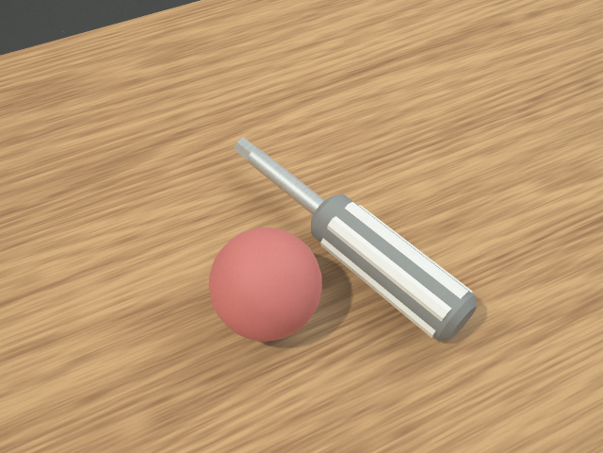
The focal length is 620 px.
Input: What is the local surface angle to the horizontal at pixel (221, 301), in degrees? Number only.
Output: 67
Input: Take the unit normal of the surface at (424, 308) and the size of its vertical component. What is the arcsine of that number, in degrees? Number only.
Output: 21
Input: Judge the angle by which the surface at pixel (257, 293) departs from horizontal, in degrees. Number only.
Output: 37
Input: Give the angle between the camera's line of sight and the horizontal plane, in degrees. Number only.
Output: 55
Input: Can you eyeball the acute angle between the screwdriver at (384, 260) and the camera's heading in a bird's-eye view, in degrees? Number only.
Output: 46
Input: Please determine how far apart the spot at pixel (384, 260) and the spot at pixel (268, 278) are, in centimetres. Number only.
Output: 5.2
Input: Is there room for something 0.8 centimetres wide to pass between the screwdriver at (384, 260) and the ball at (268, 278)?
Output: yep
